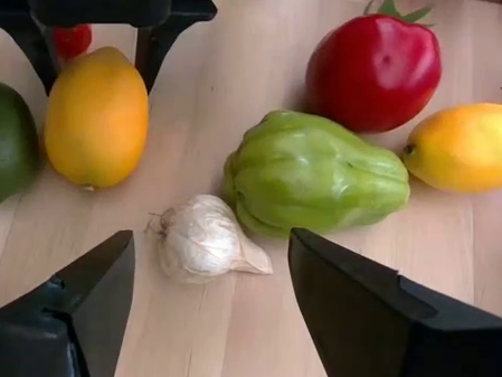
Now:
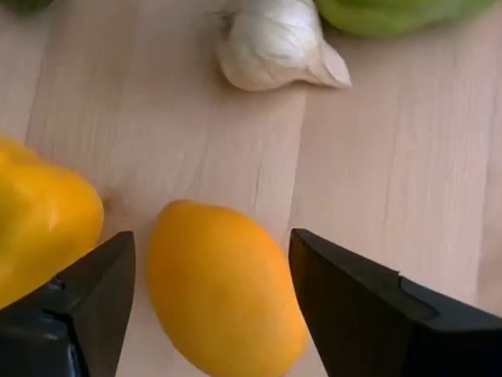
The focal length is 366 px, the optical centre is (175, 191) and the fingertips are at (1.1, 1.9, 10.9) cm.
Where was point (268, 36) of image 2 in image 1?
[192, 255]
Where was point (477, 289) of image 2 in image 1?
out of view
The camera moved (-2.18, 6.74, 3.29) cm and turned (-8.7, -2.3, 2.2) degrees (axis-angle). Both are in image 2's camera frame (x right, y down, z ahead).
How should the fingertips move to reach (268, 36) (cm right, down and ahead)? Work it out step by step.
In image 1: (192, 255)
Lens distortion: small
Corrected for the turn = (192, 255) rotated by (8.7, 2.3, -2.2) degrees = (208, 198)
Disparity in y = 198 - 36 = 162 px
Pixels from centre = 198 - 191 = 7 px
Depth = (focal length · move down - pixels from centre · move ahead) / disparity = (366 · 6.74 - 7 · 3.29) / 162 = (2466.84 - 23.03) / 162 = 2443.81 / 162 = 15.1 cm
Right of the camera = (x - centre x) · depth / focal length = (268 - 175) · 15.1 / 366 = 3.8 cm
Down from the camera = (y - centre y) · depth / focal length = (36 - 191) · 15.1 / 366 = -6.4 cm
Offset = (right, down, depth) - fingertips = (3.8, -6.4, 15.1) - (1.1, 1.9, 10.9) = (2.7, -8.3, 4.2) cm
Between the fingers? no
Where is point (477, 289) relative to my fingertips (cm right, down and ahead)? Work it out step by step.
In image 1: out of view, so can't triangulate
Estimated depth ≈ 17.5 cm
Right of the camera ≈ 14.7 cm
Down from the camera ≈ 4.8 cm
Offset = (right, down, depth) - fingertips = (14.7, 4.8, 17.5) - (1.1, 1.9, 10.9) = (13.6, 2.9, 6.6) cm
Between the fingers? no
